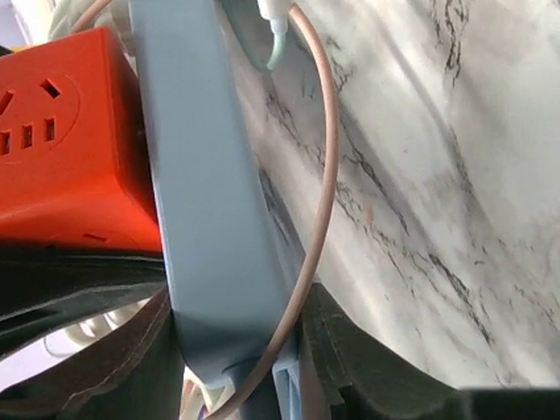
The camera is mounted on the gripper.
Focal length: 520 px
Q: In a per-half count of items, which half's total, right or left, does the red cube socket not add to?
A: right
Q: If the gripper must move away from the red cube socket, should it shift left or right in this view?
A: right
